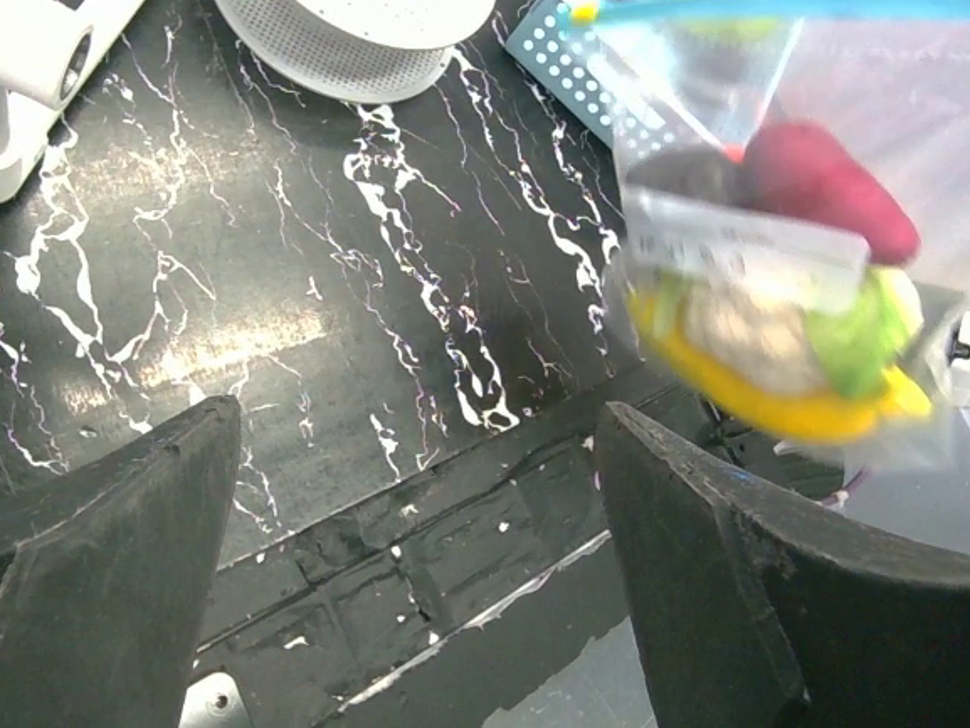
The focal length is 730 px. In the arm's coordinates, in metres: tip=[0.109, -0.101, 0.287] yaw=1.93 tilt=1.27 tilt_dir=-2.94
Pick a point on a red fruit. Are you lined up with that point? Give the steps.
Red fruit: at (807, 182)
Spot straight below the gripper: (178, 529)
Offset right in the image ≈ 0.222 m
Offset up in the image ≈ 0.144 m
Image right, in the arm's axes = (cos(yaw), sin(yaw)) = (cos(1.93), sin(1.93)) = (-0.352, 0.936)
Image up, in the arm's axes = (-sin(yaw), cos(yaw)) = (-0.936, -0.352)
Move = offset right · image right + offset up · image up = 0.222 · (-0.352, 0.936) + 0.144 · (-0.936, -0.352) = (-0.213, 0.157) m
Goal = tip + move = (0.109, -0.101) + (-0.213, 0.157) = (-0.104, 0.056) m
Length of the move = √((-0.213)² + 0.157²) = 0.265 m
Lined up (within 0.02 m)? 0.265 ≥ 0.02, so no
